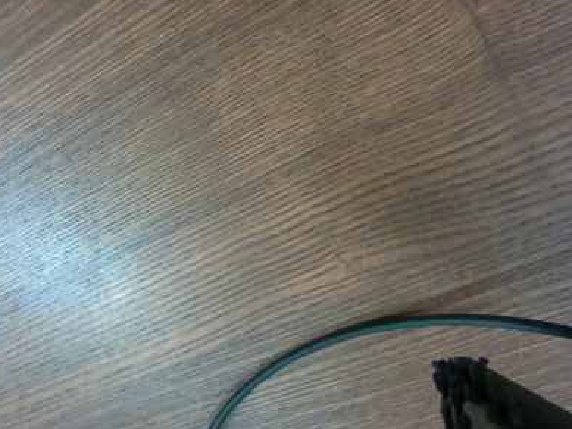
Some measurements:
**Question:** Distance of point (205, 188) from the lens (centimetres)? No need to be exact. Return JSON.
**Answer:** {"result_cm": 19}

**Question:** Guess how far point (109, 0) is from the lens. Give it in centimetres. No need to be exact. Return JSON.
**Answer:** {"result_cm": 19}

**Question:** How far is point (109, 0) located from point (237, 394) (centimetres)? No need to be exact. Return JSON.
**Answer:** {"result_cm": 18}

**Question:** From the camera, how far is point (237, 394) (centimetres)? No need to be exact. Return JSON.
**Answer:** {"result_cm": 20}

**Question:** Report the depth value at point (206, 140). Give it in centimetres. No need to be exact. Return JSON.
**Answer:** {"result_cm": 19}

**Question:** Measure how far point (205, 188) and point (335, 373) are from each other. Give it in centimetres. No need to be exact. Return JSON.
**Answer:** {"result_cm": 9}

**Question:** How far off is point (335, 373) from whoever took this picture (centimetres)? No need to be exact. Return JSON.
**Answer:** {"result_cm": 20}

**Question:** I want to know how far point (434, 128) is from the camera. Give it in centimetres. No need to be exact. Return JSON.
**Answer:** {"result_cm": 18}

